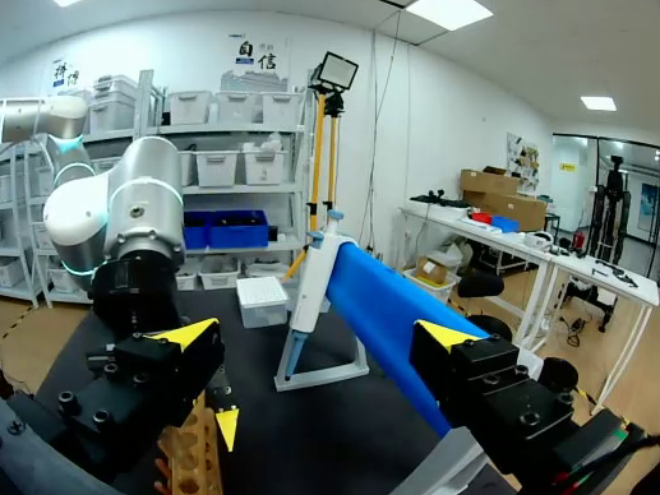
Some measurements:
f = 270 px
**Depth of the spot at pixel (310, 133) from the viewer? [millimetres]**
1708 mm

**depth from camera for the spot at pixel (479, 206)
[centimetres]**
289.2 cm

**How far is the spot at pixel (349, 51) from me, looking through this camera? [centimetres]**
213.2 cm

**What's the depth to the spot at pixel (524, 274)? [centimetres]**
281.1 cm

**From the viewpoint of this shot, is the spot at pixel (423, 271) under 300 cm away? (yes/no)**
Yes

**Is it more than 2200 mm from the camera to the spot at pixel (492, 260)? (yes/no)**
Yes

